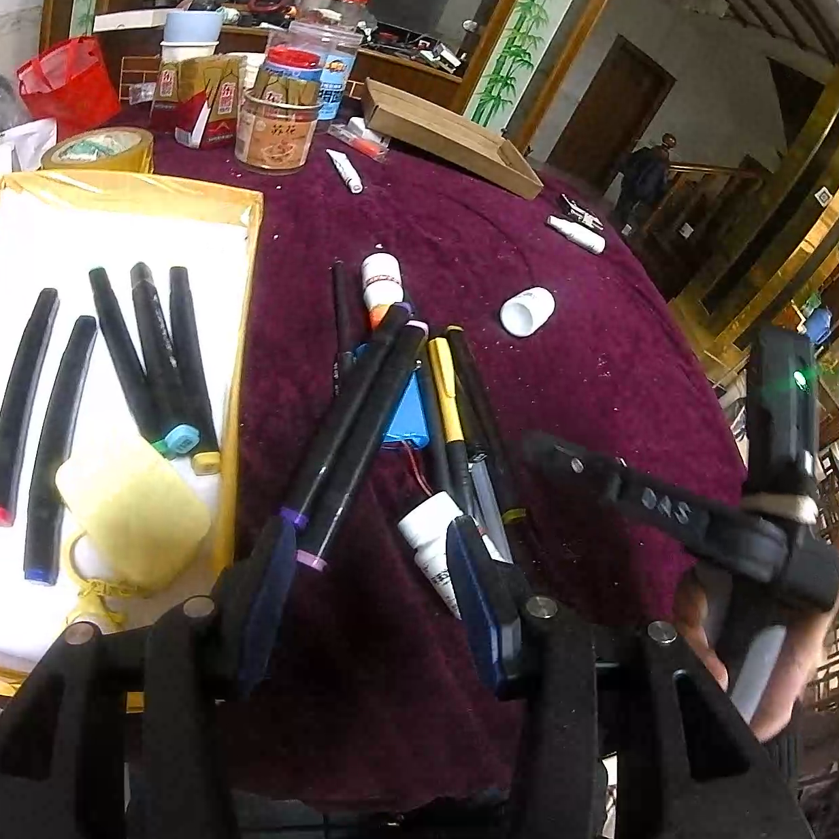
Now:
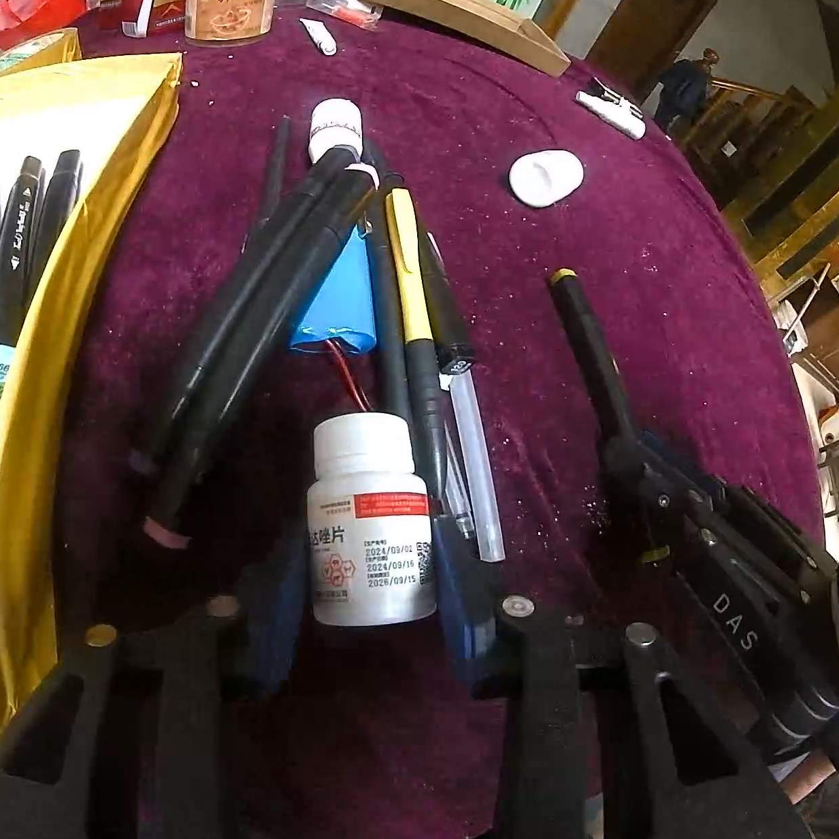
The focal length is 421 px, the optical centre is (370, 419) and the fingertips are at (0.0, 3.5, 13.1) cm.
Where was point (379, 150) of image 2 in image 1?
[411, 296]
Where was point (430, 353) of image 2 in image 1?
[462, 449]
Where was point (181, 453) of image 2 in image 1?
[323, 511]
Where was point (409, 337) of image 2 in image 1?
[449, 438]
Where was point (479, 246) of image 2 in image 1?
[482, 371]
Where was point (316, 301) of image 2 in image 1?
[393, 415]
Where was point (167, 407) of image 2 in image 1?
[308, 482]
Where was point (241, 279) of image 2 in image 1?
[350, 400]
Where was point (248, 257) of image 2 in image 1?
[352, 385]
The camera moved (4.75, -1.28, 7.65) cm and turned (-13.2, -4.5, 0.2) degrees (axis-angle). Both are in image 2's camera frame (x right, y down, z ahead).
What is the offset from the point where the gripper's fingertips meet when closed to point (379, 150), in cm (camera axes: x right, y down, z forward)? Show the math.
Match in image 1: (411, 296)
Lens distortion: noticeable, but triangulation still works here
With the camera's turn undone = (411, 296) rotated by (13.2, 4.5, -0.2) degrees = (450, 178)
Shift in x = 450 - 379 = 71 px
Pixels from centre = 450 - 370 = 80 px
Depth = (focal length × move right - pixels from centre × move ahead) / shift = (421 × 4.75 - 80 × 7.65) / 71 = (1999.75 - 612) / 71 = 1387.75 / 71 = 19.5 cm
Right of the camera ≈ 0.5 cm
Down from the camera ≈ -14.6 cm
Offset = (right, down, depth) - fingertips = (0.5, -14.6, 19.5) - (0.0, 3.5, 13.1) = (0.5, -18.1, 6.4) cm
Between the fingers? no
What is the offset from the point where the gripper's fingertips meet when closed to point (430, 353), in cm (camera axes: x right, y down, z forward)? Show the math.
Match in image 1: (462, 449)
Lens distortion: small
With the camera's turn undone = (462, 449) rotated by (13.2, 4.5, -0.2) degrees = (499, 351)
Shift in x = 499 - 430 = 69 px
Pixels from centre = 499 - 370 = 129 px
Depth = (focal length × move right - pixels from centre × move ahead) / shift = (421 × 4.75 - 129 × 7.65) / 69 = (1999.75 - 986.85) / 69 = 1012.9 / 69 = 14.7 cm
Right of the camera = (x - centre x) × depth / focal length = (430 - 370) × 14.7 / 421 = 2.1 cm
Down from the camera = (y - centre y) × depth / focal length = (353 - 419) × 14.7 / 421 = -2.3 cm
Offset = (right, down, depth) - fingertips = (2.1, -2.3, 14.7) - (0.0, 3.5, 13.1) = (2.1, -5.8, 1.6) cm
Between the fingers? no
